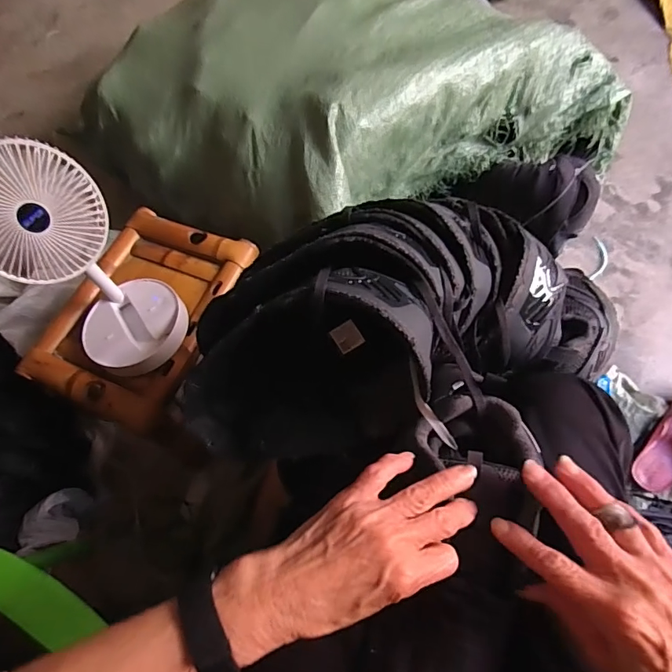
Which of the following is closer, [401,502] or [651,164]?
[401,502]

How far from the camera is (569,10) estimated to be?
59.80 inches

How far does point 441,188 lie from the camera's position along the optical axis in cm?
92.9

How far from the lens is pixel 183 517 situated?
2.436 feet

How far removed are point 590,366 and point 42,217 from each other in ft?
2.158

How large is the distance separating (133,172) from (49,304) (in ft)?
1.207

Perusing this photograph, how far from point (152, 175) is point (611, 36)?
1409 millimetres

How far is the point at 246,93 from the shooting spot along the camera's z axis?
0.893 meters

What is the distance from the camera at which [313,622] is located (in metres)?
0.253

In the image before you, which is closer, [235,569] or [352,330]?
[235,569]

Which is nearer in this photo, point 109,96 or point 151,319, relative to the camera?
point 151,319

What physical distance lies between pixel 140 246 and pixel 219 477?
1.474 ft

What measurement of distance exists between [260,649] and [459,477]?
169mm

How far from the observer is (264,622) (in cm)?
24.9

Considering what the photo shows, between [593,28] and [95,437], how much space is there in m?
1.799

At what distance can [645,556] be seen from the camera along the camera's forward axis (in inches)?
10.89

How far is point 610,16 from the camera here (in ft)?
5.086

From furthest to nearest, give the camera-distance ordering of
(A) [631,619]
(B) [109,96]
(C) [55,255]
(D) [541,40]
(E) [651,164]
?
(E) [651,164] → (B) [109,96] → (D) [541,40] → (C) [55,255] → (A) [631,619]

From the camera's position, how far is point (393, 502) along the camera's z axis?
290 millimetres

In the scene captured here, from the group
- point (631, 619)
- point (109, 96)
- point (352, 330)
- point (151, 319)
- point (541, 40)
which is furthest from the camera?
point (109, 96)

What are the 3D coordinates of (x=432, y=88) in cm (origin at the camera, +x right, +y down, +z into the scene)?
(15.1, -39.5, 78.9)

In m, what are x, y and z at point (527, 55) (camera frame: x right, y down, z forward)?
(0.309, -0.453, 0.816)

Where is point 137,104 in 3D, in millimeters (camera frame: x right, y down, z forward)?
(-416, -475, 970)
